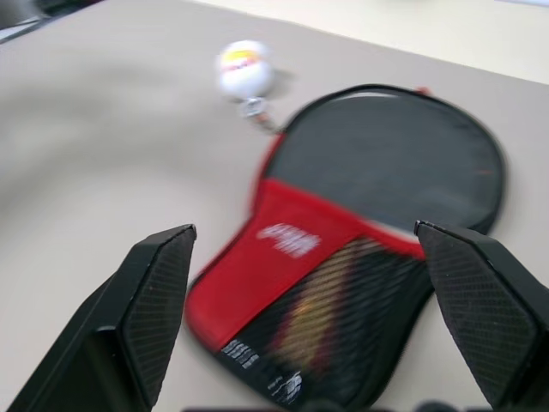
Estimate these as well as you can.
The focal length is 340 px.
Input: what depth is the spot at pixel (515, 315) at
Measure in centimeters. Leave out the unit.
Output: 6.3
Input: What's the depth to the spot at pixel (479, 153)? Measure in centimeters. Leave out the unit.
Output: 27.4
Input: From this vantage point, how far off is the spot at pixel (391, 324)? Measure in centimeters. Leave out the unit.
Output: 19.7
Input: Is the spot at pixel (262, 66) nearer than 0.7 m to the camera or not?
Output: Yes
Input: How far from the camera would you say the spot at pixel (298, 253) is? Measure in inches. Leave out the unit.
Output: 8.7
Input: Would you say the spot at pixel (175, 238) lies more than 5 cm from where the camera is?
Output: Yes
